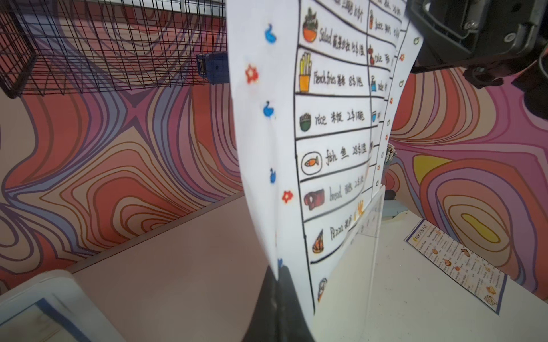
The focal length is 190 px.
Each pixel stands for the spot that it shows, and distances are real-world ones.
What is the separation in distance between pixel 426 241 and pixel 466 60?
0.525 meters

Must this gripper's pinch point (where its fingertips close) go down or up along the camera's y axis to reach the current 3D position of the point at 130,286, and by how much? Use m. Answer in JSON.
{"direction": "down", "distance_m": 0.176}

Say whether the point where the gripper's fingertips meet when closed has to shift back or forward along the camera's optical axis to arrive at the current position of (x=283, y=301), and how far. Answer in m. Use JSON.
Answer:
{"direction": "back", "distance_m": 0.025}

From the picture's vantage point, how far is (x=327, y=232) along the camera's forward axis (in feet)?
0.444

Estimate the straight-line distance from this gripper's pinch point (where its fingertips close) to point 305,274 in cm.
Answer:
3.4

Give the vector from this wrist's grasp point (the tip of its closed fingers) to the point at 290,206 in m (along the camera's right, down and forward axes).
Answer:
(0.009, -0.031, 0.011)

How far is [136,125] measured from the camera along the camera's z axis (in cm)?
38.3

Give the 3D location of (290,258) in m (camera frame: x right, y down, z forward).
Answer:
(0.009, 0.048, 0.109)

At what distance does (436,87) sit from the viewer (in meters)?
0.538

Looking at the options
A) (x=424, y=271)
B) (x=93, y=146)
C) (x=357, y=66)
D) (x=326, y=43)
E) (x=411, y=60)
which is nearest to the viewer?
(x=326, y=43)

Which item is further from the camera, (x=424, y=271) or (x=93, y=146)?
(x=424, y=271)

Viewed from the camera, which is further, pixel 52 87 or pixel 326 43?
pixel 52 87

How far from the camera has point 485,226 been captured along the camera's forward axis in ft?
1.768

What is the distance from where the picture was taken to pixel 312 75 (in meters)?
0.102

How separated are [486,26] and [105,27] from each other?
47.6 cm

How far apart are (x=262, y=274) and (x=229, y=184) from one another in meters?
0.278

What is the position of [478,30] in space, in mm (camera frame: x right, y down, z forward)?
(187, -118, 175)

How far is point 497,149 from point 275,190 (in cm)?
68.0

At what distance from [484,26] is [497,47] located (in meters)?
0.022

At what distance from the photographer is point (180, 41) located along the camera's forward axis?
1.191 feet

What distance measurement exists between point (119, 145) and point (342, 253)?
0.443 metres

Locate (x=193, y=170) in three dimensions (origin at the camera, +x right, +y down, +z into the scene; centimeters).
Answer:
(-21.9, 0.6, 51.3)

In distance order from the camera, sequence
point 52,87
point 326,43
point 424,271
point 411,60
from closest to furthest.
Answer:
point 326,43 → point 411,60 → point 52,87 → point 424,271

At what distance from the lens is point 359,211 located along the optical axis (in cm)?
18.2

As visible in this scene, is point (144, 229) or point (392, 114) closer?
point (392, 114)

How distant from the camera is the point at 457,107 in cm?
51.5

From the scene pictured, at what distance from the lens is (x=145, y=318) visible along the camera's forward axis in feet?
1.159
